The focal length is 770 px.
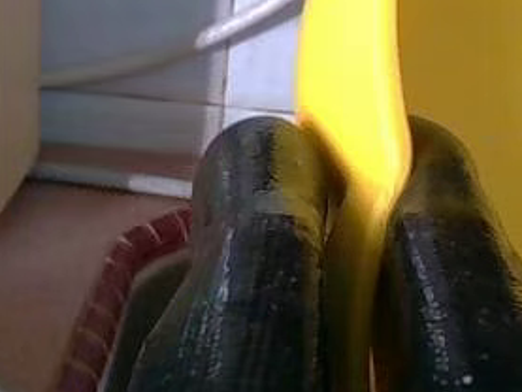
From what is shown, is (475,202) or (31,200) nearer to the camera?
(475,202)

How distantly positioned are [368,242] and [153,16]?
40.6 cm

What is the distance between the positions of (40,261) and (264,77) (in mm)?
193

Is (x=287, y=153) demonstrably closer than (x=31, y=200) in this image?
Yes

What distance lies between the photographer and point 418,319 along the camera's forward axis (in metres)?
0.065

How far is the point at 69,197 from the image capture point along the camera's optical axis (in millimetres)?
421

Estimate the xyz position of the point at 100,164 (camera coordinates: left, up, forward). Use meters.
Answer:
(0.097, 0.019, 0.464)

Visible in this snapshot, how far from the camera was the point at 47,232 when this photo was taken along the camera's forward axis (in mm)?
382

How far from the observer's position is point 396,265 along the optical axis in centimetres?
7.1

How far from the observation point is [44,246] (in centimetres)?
37.0

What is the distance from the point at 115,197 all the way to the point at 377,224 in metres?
0.360

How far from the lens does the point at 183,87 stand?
482mm

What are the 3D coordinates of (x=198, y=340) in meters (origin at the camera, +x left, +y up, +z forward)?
(0.005, -0.012, 0.064)

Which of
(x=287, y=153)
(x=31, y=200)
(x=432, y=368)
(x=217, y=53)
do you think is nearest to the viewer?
(x=432, y=368)

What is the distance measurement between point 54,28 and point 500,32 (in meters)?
0.357

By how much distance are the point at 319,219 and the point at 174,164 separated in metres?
0.402

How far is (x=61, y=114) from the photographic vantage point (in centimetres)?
48.3

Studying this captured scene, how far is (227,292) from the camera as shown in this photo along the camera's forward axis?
0.221ft

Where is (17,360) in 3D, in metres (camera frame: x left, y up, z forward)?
(0.090, -0.061, 0.292)

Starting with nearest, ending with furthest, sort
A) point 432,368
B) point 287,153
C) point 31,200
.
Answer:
point 432,368
point 287,153
point 31,200

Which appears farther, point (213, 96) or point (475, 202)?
point (213, 96)

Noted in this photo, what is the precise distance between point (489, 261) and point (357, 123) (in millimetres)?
25

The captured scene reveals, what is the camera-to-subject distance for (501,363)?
0.061 m
